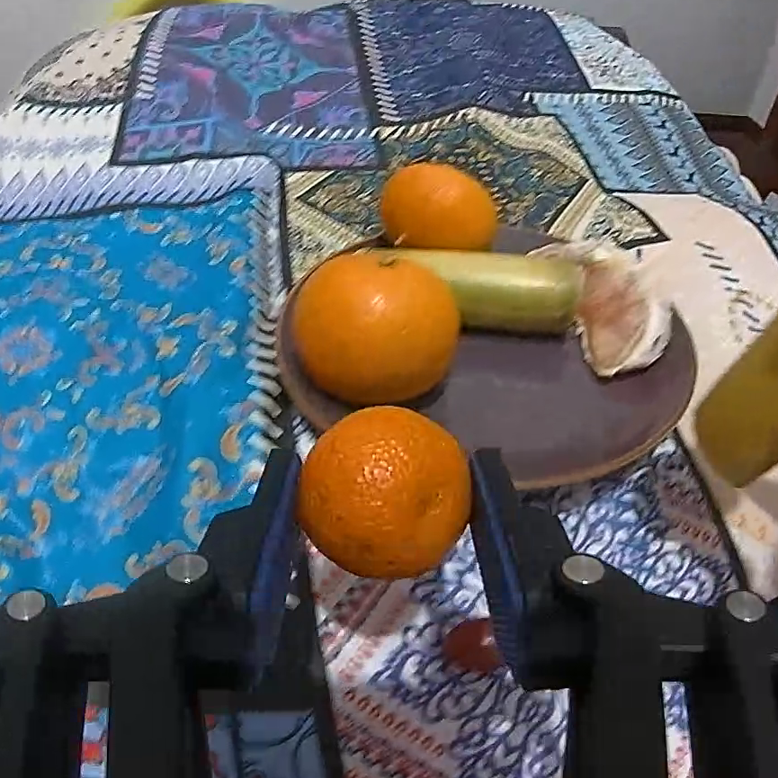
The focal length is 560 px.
The physical width of the small orange at 384,488 comes out to 3 cm.
Of the small orange at 384,488 and the patchwork cloth, the more remote from the camera is the patchwork cloth.
In this image, the depth of the brown plate is roughly 23 cm.
